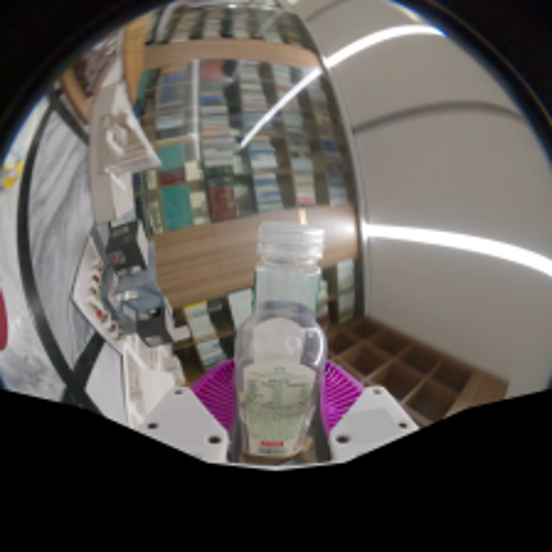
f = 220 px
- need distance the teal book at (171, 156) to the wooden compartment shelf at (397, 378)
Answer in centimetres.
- 353.8 centimetres.
